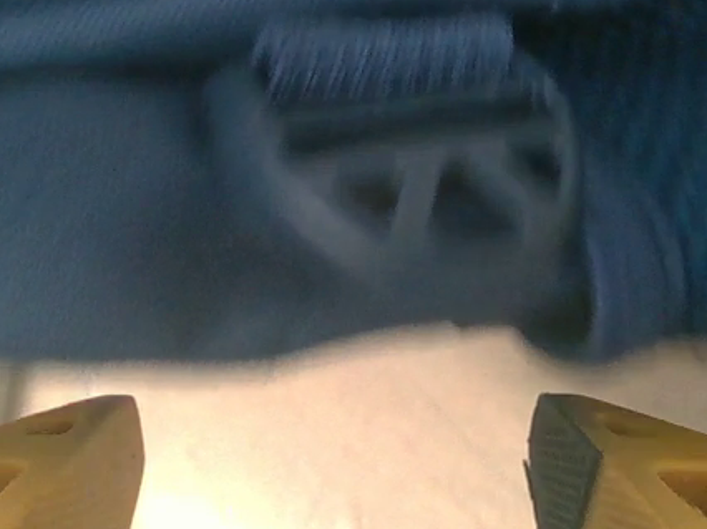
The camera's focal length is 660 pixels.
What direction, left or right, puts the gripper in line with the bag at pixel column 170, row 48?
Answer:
left
